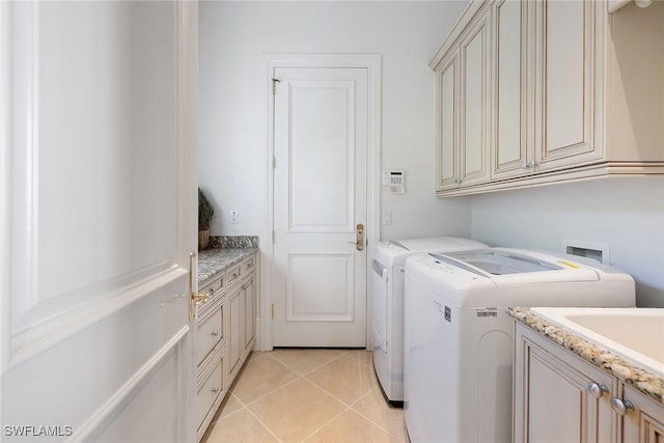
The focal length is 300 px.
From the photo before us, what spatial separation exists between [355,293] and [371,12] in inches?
92.9

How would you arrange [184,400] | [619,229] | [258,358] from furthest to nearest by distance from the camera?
[258,358] > [619,229] > [184,400]

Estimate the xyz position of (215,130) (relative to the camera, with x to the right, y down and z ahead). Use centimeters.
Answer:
(-99, -77, 252)

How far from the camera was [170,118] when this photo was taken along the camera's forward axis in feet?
2.25

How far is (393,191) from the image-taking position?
2.54 m

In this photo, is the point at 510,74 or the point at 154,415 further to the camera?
the point at 510,74

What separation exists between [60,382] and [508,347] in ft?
3.99

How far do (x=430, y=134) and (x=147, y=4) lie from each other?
7.56 feet

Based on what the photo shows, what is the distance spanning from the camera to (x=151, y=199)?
1.99 feet

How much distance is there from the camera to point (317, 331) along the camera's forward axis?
256cm

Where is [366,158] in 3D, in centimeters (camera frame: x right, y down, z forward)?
(30, -54, 254)

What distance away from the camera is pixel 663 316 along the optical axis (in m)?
0.85

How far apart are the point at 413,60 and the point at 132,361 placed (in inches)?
108

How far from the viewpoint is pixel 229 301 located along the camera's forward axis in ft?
6.16

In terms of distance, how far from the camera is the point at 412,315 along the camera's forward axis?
4.85ft

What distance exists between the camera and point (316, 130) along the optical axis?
2.53 meters

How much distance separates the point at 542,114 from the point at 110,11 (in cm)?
146

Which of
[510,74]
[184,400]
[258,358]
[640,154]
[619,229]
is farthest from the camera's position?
[258,358]

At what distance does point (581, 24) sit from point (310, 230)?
2.00 metres

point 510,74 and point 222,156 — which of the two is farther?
point 222,156

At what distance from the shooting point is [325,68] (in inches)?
99.0

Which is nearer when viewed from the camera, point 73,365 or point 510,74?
point 73,365

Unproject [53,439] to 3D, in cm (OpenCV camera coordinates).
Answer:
(-34, 27, 37)
